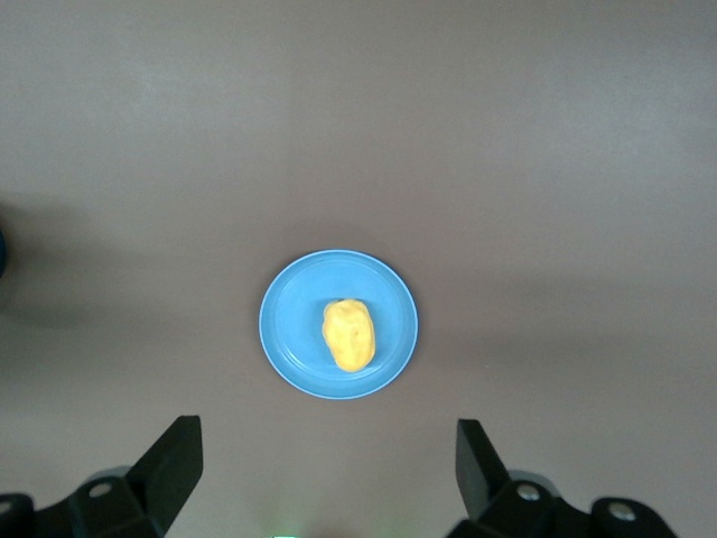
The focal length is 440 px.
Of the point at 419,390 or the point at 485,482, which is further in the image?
the point at 419,390

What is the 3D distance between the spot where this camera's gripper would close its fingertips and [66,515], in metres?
0.086

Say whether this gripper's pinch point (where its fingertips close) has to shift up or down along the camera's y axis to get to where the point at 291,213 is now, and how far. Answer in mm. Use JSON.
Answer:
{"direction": "up", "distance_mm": 130}

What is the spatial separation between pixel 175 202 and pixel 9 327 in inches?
11.40

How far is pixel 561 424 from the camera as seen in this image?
1.932 ft

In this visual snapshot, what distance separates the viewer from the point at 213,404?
59.2cm

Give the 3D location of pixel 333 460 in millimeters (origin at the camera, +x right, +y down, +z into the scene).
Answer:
(-40, 267, 609)

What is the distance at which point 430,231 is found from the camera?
535mm

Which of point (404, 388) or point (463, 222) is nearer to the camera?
point (463, 222)

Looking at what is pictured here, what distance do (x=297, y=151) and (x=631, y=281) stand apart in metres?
0.448

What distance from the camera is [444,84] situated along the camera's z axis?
1.632 ft

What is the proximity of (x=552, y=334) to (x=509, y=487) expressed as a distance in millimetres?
502

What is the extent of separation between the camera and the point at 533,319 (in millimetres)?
558

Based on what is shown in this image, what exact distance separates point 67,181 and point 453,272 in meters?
0.489

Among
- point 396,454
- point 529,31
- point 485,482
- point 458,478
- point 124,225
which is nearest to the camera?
point 485,482

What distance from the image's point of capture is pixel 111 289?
55.8 cm

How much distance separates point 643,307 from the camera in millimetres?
553

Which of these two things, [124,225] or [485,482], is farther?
[124,225]

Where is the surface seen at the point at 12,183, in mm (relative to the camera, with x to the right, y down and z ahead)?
(-429, -108, 528)

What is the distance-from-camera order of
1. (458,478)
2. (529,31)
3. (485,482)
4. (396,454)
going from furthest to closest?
(396,454)
(529,31)
(458,478)
(485,482)

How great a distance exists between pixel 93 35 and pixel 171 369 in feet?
1.361

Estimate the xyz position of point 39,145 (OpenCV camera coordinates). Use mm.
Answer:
(-387, -151, 517)

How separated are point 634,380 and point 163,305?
0.631 m

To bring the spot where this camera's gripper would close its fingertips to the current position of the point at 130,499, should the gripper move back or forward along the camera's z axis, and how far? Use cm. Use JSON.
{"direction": "back", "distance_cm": 5.9}

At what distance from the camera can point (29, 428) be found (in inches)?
23.75

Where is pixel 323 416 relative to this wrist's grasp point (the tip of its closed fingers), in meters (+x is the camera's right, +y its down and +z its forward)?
(-0.042, 0.140, 0.430)

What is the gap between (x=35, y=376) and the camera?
58.5 cm
